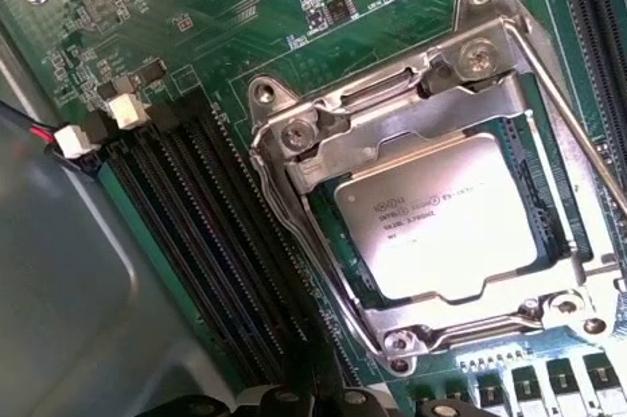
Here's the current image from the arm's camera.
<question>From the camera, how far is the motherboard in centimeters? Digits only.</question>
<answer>14.3</answer>
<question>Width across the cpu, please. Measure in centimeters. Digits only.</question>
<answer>4.3</answer>
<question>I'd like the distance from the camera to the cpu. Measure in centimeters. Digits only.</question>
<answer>13.4</answer>
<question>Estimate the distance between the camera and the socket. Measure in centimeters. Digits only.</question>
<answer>13.8</answer>
